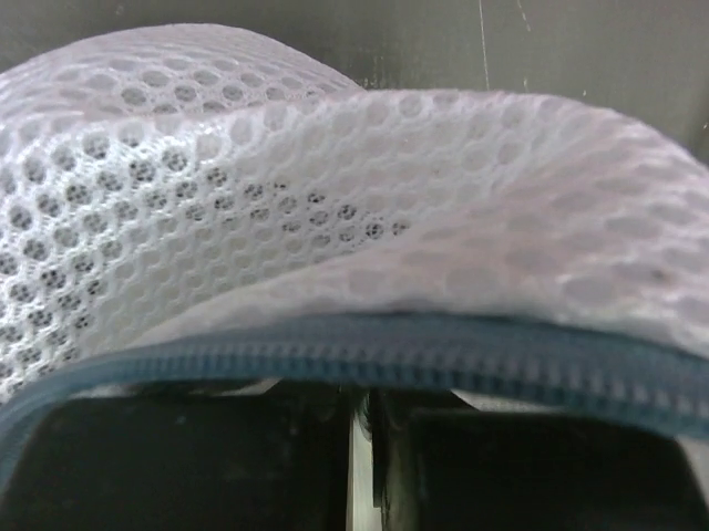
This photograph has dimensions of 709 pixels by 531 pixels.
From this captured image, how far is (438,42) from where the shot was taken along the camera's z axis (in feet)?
0.447

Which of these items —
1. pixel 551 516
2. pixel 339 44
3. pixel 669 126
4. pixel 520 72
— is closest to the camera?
pixel 551 516

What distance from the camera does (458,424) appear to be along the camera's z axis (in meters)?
0.033

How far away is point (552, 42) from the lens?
0.149 m

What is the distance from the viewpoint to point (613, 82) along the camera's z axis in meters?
0.165

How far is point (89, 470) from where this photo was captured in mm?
31

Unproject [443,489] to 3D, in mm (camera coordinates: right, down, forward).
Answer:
(6, 16, 30)

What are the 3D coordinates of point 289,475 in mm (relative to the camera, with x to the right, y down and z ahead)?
(-6, 17, 35)

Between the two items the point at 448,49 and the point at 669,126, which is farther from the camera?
the point at 669,126

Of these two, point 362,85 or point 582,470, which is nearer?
point 582,470

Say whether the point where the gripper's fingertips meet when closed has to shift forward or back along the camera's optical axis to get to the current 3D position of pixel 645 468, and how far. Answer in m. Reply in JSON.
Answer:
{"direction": "back", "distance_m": 0.119}

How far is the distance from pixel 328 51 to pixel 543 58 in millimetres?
78

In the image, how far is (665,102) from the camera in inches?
7.02

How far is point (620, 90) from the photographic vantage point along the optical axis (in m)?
0.168

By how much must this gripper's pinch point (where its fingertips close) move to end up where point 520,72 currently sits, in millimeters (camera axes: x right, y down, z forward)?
(55, -87, 1)

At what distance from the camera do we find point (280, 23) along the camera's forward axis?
0.391 ft

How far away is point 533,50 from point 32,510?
0.562ft

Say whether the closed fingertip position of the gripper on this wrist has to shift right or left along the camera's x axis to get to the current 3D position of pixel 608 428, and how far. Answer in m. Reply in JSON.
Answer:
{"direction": "right", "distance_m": 0.018}

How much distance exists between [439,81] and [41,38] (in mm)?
110

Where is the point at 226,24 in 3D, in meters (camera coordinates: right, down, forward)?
(-0.036, -0.065, 0.115)

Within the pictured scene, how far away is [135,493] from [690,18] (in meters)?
0.225

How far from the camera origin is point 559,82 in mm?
157

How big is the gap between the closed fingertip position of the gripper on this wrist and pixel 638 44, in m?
0.147

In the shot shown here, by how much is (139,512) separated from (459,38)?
14.9cm

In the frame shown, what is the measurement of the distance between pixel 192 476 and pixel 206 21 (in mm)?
118

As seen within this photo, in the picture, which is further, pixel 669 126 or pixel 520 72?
pixel 669 126

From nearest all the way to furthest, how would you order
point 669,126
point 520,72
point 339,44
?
1. point 339,44
2. point 520,72
3. point 669,126
